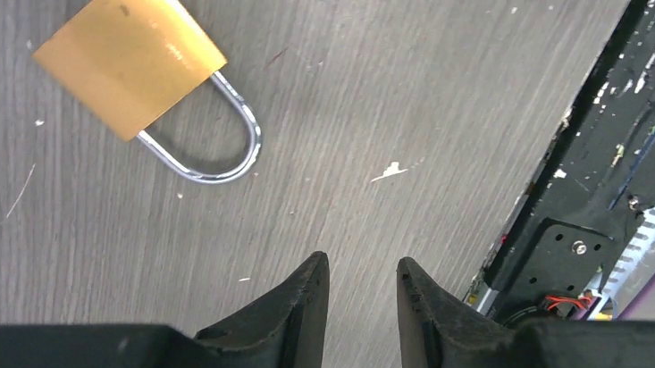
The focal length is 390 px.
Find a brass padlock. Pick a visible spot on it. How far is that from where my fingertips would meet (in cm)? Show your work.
Where the fingertips would meet: at (359, 263), depth ≈ 14.9 cm
Brass padlock: at (130, 55), depth ≈ 17.3 cm
Forward = object depth − fingertip depth = 17.3 − 14.9 = 2.4 cm
Right of the fingertips ≈ -10.4 cm
Down from the fingertips ≈ -9.0 cm
Distance = √(forward² + right² + down²) = √(2.4² + (-10.4)² + (-9.0)²) = 14.0 cm
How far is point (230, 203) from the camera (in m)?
0.233
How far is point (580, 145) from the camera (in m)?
0.266
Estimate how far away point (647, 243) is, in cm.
32.3
